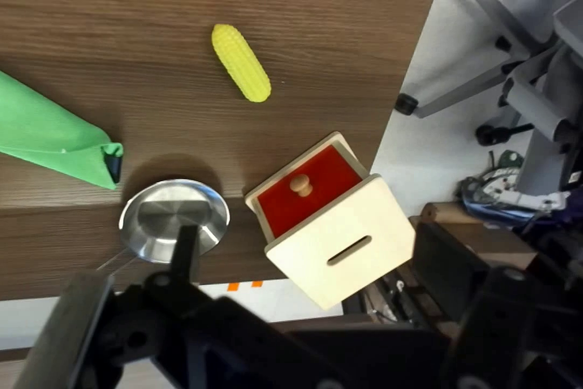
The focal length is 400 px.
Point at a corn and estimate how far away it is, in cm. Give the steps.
Position in the image: (237, 57)
Edge pixels: (216, 24), (265, 99)
Apparent size = √((265 − 216)² + (99 − 24)²) = 90 px
True size ≈ 8.9 cm
Depth = focal length × true size ÷ apparent size = 400 × 8.9 ÷ 90 = 39.6 cm
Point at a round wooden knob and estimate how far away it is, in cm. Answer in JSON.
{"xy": [299, 185], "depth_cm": 49.0}
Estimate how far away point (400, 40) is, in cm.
45.2
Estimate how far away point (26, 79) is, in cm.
40.4
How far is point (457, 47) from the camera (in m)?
1.358
